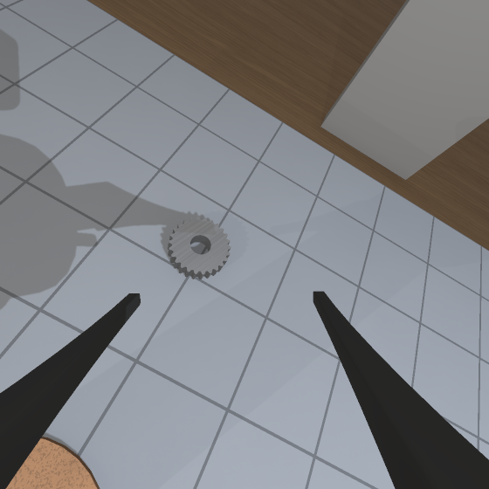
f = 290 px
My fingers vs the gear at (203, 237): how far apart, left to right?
Left by 2.1 centimeters.

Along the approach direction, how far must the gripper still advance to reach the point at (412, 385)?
About 6.6 centimeters.

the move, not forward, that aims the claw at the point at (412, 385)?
Right by 12.5 centimeters, then down by 9.8 centimeters.

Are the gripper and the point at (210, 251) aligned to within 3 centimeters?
Yes.

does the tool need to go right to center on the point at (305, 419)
Yes.

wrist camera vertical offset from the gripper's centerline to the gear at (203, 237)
Up by 0.6 centimeters.

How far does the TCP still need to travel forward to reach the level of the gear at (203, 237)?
About 7.7 centimeters.

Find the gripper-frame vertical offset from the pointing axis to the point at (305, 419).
Down by 9.6 centimeters.

